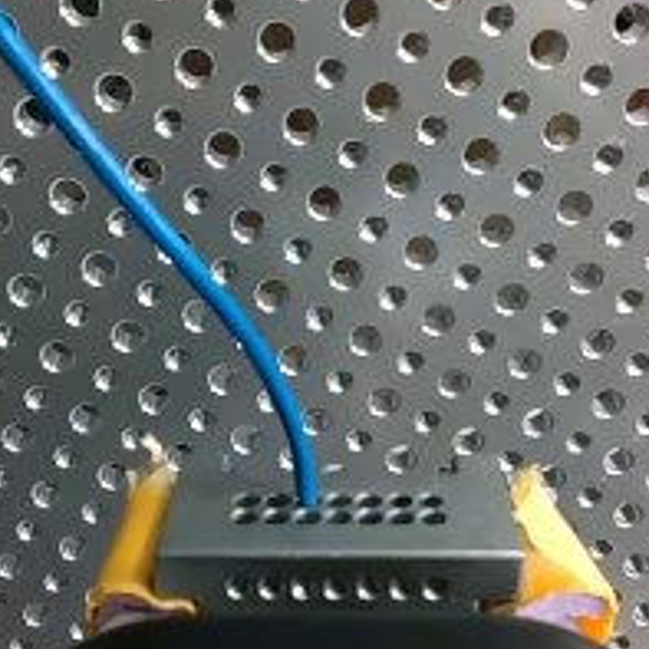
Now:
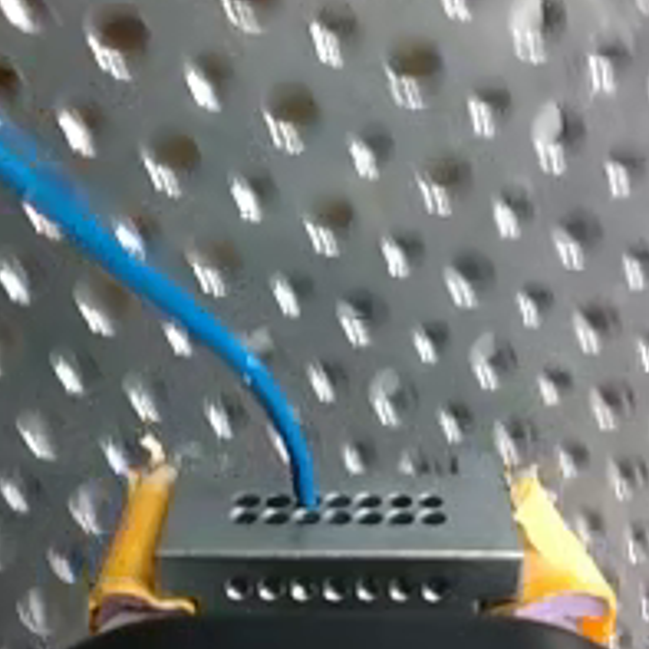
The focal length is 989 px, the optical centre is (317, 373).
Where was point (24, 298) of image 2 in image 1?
[408, 376]
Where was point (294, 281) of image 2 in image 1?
[569, 380]
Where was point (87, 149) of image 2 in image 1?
[465, 295]
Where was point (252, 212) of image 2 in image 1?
[551, 337]
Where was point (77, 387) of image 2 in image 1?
[425, 432]
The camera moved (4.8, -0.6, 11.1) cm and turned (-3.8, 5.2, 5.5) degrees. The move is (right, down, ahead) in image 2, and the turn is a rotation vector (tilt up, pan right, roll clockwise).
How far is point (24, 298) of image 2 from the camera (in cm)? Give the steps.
In image 1: (408, 376)
Lens distortion: small
Corrected for the turn = (408, 376) rotated by (3.8, -5.2, -5.5) degrees = (315, 306)
Disparity in x = 315 - 24 = 291 px
Pixels from centre = 315 - 317 = -2 px
Depth = (focal length * move right - pixels from centre * move ahead) / disparity = (989 * 4.8 - (-2) * 11.1) / 291 = (4747.2 - (-22.2)) / 291 = 4769.4 / 291 = 16.4 cm
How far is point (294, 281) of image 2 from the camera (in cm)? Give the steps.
In image 1: (569, 380)
Lens distortion: small
Corrected for the turn = (569, 380) rotated by (3.8, -5.2, -5.5) degrees = (472, 295)
Disparity in x = 472 - 294 = 178 px
Pixels from centre = 472 - 317 = 155 px
Depth = (focal length * move right - pixels from centre * move ahead) / disparity = (989 * 4.8 - 155 * 11.1) / 178 = (4747.2 - 1720.5) / 178 = 3026.7 / 178 = 17.0 cm
